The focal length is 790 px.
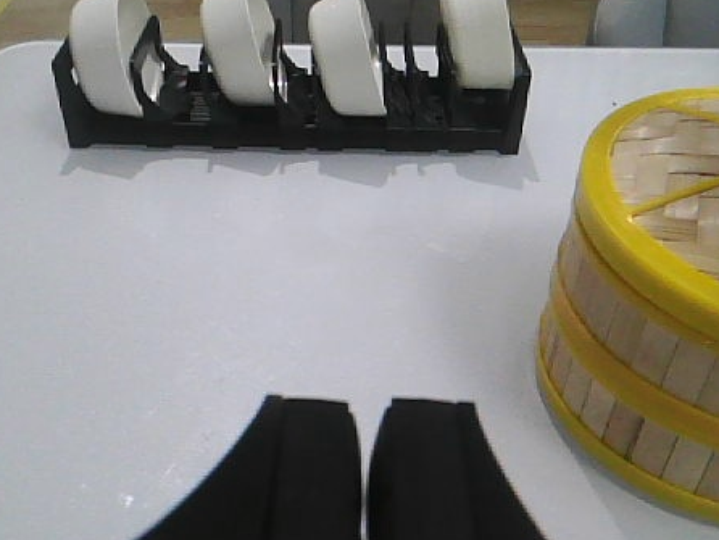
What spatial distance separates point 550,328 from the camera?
479mm

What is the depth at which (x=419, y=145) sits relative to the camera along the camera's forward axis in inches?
27.97

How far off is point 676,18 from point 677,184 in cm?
70.2

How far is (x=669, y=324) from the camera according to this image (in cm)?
37.5

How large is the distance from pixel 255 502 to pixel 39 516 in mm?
381

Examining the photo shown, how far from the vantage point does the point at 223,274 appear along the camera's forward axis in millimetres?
575

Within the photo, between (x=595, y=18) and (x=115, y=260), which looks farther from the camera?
(x=595, y=18)

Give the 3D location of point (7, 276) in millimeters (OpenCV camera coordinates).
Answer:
(-250, 5, 567)

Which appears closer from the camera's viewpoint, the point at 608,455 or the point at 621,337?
the point at 621,337

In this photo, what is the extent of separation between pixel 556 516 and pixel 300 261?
26.2 centimetres

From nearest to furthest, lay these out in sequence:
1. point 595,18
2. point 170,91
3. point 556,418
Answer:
point 556,418, point 170,91, point 595,18

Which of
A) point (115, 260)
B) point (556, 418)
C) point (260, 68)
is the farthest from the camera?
point (260, 68)

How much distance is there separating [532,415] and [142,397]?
0.781 feet

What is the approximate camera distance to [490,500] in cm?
9.2

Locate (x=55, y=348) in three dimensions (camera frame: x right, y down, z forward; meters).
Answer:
(-0.195, 0.051, 0.512)

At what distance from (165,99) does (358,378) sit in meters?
0.36

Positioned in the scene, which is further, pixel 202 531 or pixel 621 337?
pixel 621 337

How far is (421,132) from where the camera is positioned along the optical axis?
27.71 inches

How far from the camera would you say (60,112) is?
29.60 inches

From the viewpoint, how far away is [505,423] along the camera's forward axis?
47.6cm

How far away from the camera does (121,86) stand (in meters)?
0.67

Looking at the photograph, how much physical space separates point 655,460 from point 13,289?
43.0cm

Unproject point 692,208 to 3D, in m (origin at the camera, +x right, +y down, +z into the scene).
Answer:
(0.166, -0.031, 0.396)
